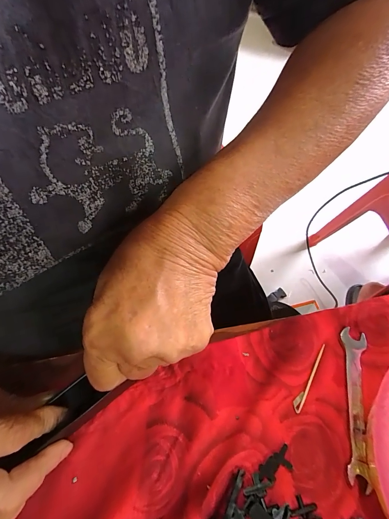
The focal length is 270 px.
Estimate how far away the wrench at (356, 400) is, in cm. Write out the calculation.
Edge pixels: (360, 335), (368, 494)
Actual size across the view ≈ 13.2 cm
Apparent size = √((368 − 360)² + (494 − 335)²) = 159 px
Depth = focal length × actual size / apparent size = 270 × 13.2 / 159 = 22.4 cm
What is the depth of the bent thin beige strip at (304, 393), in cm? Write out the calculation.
Edge pixels: (325, 345), (293, 408)
Actual size across the view ≈ 6.1 cm
Apparent size = √((325 − 293)² + (408 − 345)²) = 71 px
Depth = focal length × actual size / apparent size = 270 × 6.1 / 71 = 23.2 cm
